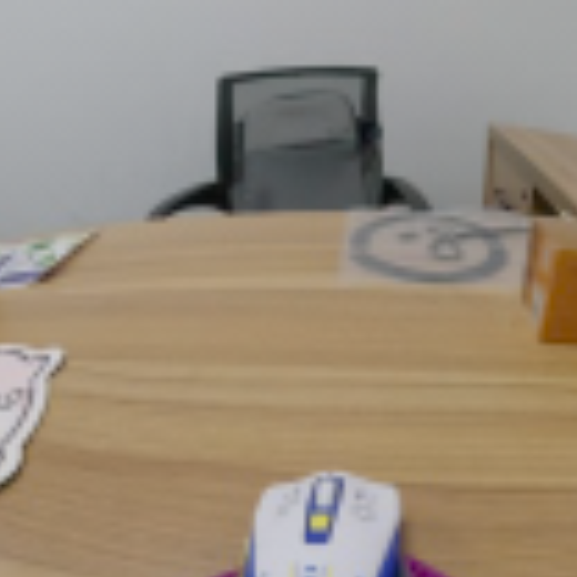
### distance camera the spot at (241,535)
Report lengths in m. Round it. Reply in plain English.
The camera is separated from the spot at (241,535) by 0.21 m.

### distance camera the spot at (274,13)
Report lengths in m. Round it. Reply in plain English.
The camera is separated from the spot at (274,13) by 1.41 m.

### distance camera the spot at (446,263)
Report lengths in m. Round it. Reply in plain English.
The camera is separated from the spot at (446,263) by 0.44 m.

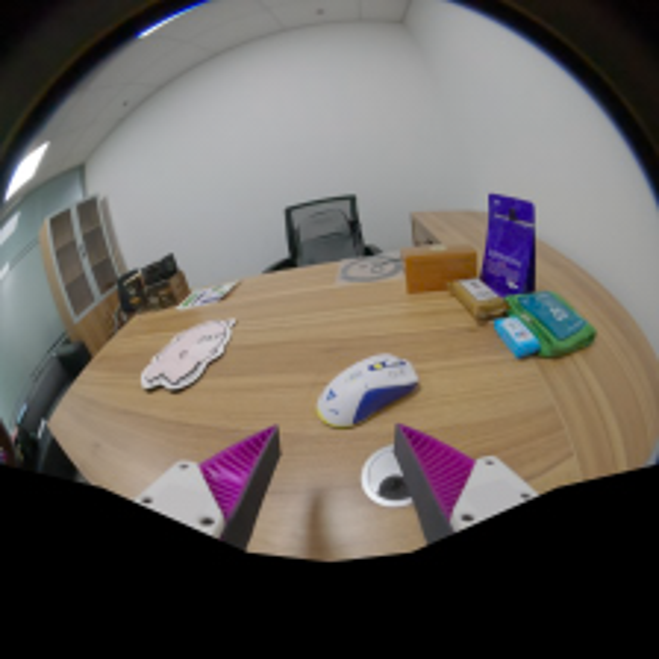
### distance camera the spot at (145,189)
Report lengths in m. Round it. Reply in plain English.
The camera is separated from the spot at (145,189) by 1.61 m.

### distance camera the spot at (245,380)
Report lengths in m. Round it. Reply in plain English.
The camera is separated from the spot at (245,380) by 0.36 m.

### distance camera the spot at (236,222)
Report lengths in m. Round it. Reply in plain English.
The camera is separated from the spot at (236,222) by 1.76 m.

